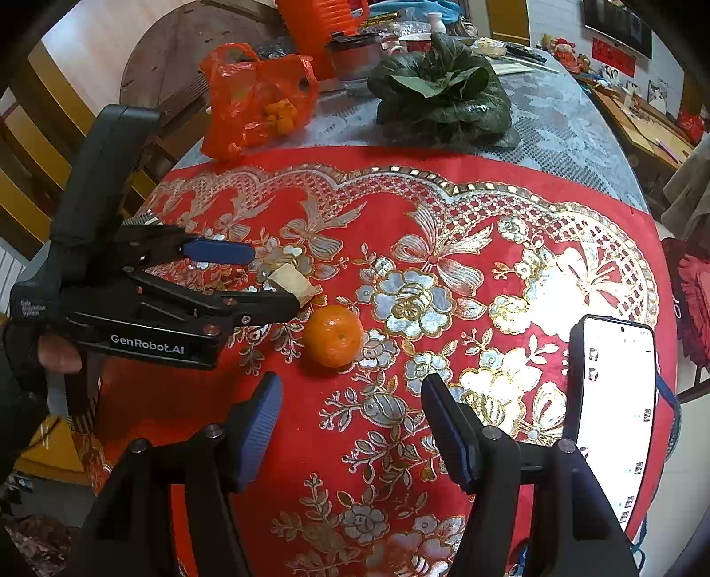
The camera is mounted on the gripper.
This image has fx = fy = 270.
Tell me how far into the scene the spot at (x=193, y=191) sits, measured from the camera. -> 35.0 centimetres
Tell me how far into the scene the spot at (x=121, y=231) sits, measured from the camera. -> 13.2 centimetres
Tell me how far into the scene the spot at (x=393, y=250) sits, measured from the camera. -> 19.5 centimetres
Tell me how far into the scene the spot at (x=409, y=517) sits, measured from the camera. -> 11.6 centimetres
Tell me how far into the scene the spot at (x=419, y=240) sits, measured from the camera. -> 19.1 centimetres
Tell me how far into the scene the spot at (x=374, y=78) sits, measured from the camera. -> 22.5 centimetres
